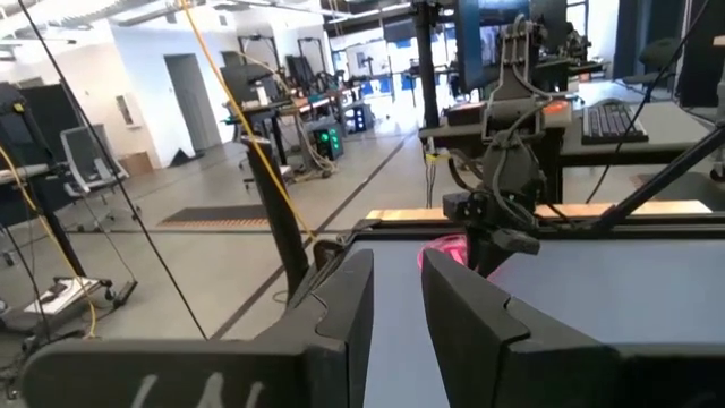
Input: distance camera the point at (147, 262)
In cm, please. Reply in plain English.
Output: Seen from the camera, the point at (147, 262) lies at a depth of 297.2 centimeters.
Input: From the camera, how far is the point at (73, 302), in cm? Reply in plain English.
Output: The point at (73, 302) has a depth from the camera of 226.8 centimeters.
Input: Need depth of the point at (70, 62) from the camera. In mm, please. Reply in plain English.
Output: In this image, the depth of the point at (70, 62) is roughly 5265 millimeters.
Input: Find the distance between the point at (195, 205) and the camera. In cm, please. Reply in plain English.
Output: From the lens, the point at (195, 205) is about 407.0 centimeters away.
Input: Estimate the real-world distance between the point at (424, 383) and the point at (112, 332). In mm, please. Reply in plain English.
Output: The distance of the point at (424, 383) from the point at (112, 332) is about 2374 millimeters.
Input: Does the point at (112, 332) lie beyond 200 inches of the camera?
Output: nope
